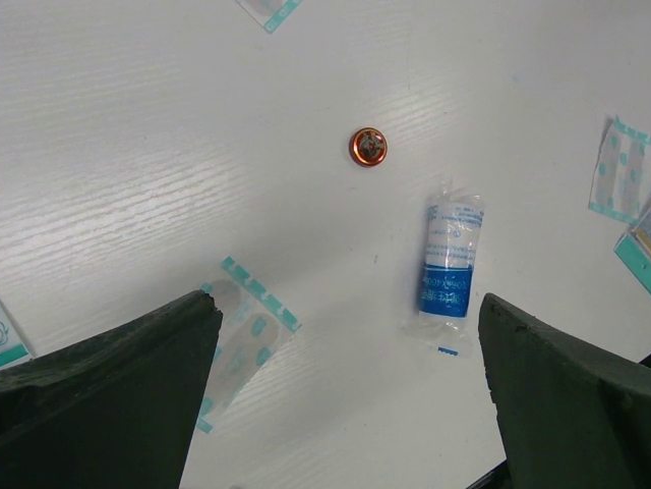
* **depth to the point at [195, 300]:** 13.5 centimeters
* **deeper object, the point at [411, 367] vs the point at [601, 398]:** The point at [411, 367]
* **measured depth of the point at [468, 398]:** 33.0 centimeters
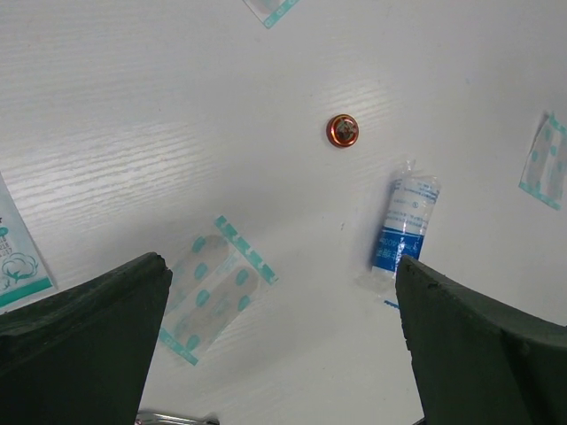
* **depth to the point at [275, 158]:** 28.9 centimeters
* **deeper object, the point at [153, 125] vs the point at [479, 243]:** The point at [479, 243]
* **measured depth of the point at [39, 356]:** 7.6 centimeters
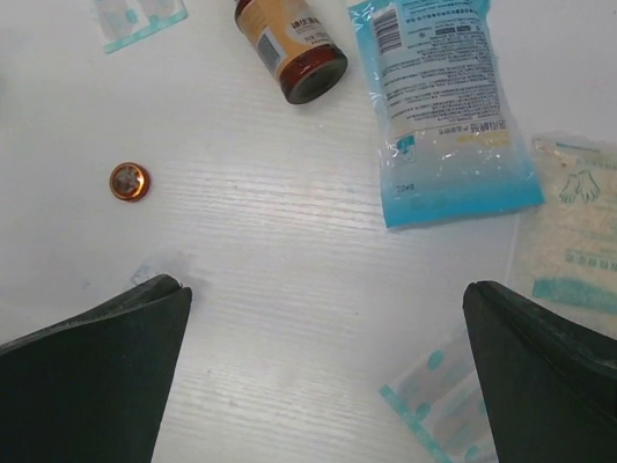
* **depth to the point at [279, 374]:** 31.7 centimeters
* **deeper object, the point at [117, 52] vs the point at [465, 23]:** The point at [117, 52]
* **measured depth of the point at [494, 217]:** 30.2 centimeters
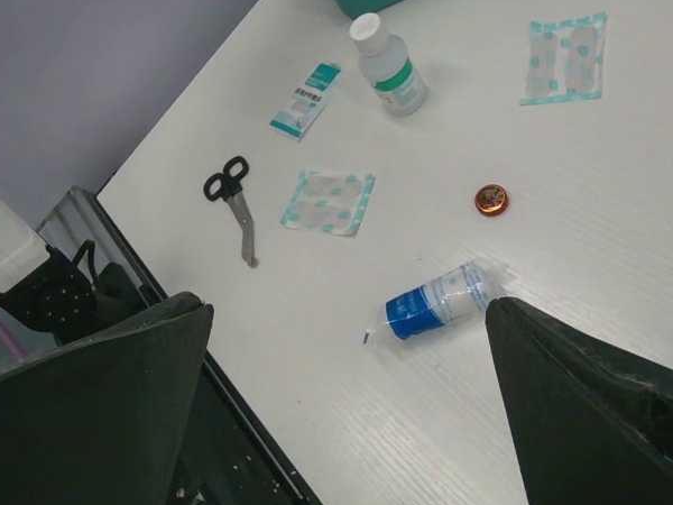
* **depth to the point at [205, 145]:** 60.4 centimeters
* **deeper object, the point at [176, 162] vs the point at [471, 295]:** The point at [176, 162]
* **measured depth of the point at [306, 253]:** 46.4 centimeters
